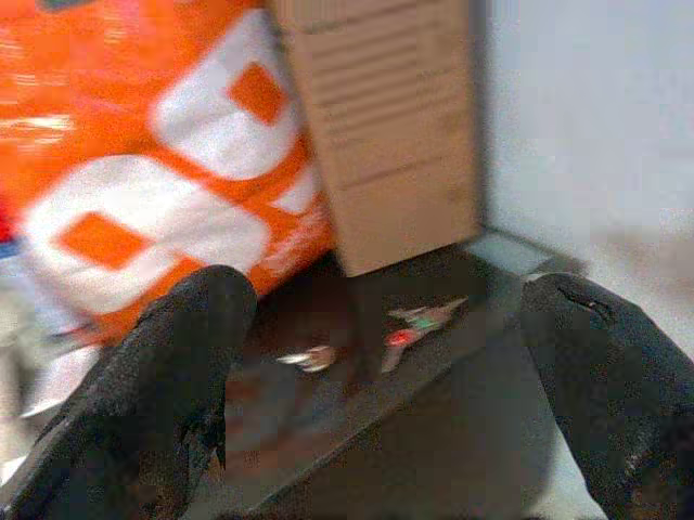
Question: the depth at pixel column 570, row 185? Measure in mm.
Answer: 493 mm

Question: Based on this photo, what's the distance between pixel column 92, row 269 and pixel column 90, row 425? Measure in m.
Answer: 0.42 m

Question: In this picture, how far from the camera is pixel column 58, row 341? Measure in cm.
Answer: 56 cm

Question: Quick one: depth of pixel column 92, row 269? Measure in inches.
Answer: 17 in

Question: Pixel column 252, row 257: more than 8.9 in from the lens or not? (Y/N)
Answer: Y

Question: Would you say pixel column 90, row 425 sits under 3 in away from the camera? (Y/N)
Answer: Y

